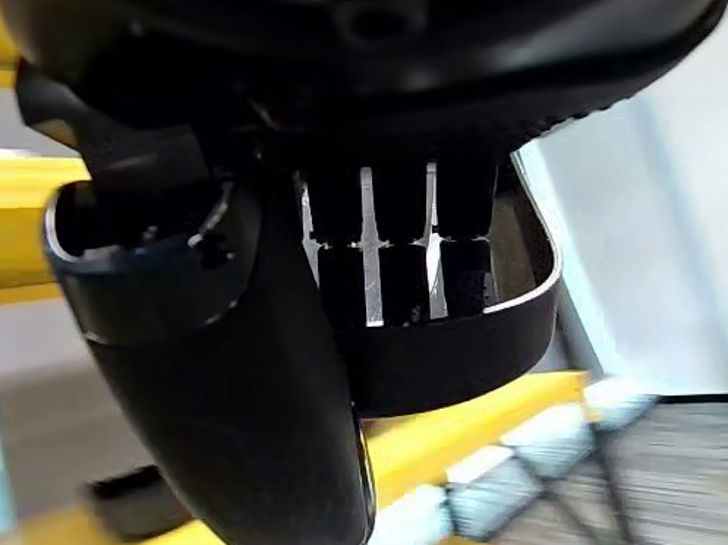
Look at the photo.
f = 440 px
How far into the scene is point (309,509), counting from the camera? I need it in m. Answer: approx. 0.092 metres
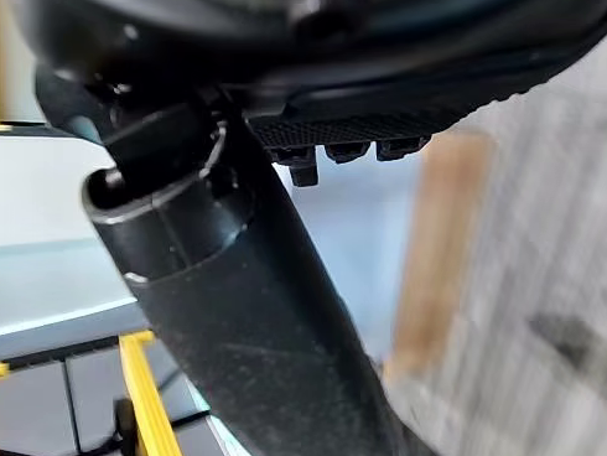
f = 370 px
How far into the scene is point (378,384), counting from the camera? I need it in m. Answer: approx. 0.076 metres
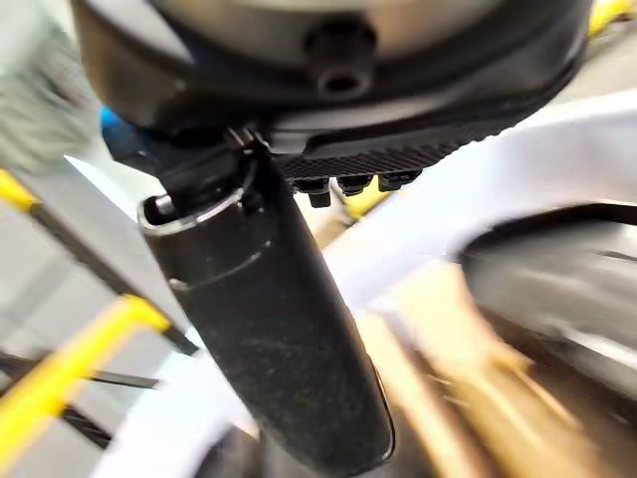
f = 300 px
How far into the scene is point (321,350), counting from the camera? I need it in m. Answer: approx. 0.069 metres
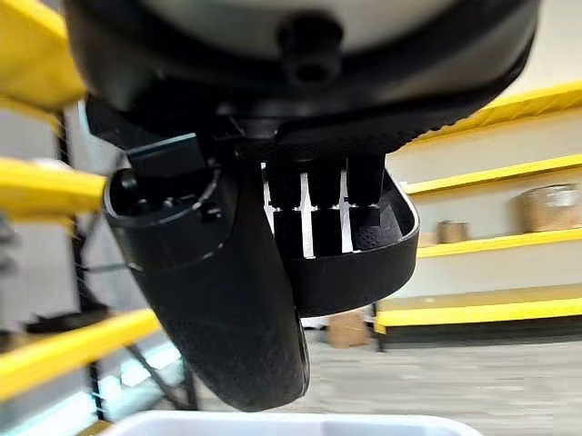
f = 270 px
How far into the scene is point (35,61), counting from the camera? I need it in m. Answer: approx. 0.696 metres
